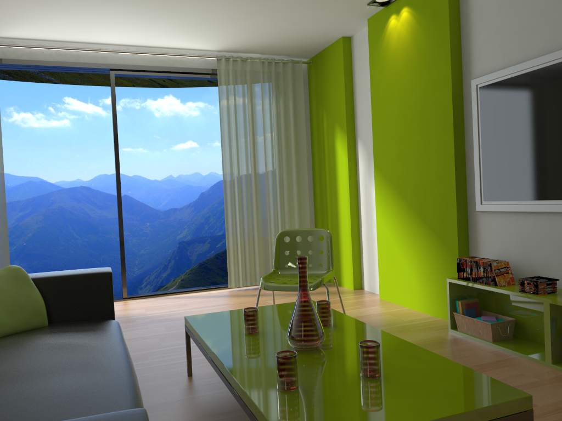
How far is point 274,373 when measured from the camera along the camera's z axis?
1834 millimetres

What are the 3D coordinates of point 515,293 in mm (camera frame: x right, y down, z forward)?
(1385, 491, 2873)

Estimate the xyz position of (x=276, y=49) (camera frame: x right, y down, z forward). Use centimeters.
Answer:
(-5, -177, 536)

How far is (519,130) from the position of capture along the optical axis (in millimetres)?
3092

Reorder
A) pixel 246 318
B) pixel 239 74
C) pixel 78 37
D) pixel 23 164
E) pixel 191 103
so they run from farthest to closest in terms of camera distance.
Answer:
pixel 191 103 → pixel 23 164 → pixel 239 74 → pixel 78 37 → pixel 246 318

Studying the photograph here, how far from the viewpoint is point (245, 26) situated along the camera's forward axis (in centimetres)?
458

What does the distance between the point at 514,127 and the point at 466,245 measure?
3.06 ft

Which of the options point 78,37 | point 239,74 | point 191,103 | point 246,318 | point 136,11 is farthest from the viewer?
point 191,103

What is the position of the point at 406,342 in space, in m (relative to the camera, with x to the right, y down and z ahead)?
(0.55, 0.58, 2.12)

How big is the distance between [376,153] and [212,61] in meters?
2.21

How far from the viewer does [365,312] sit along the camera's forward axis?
4123mm

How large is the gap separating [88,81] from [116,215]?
3.01 metres

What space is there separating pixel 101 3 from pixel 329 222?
3144 mm

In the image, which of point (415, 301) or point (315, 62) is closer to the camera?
point (415, 301)

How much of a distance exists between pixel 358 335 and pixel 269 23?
3.29m

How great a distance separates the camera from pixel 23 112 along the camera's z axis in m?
10.1

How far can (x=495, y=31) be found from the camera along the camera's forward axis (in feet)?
10.7

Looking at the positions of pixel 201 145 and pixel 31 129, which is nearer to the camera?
pixel 31 129

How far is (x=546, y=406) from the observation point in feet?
7.24

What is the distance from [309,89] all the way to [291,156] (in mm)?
875

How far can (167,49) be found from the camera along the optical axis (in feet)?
16.9

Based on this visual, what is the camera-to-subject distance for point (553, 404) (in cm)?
223

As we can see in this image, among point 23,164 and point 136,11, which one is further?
point 23,164
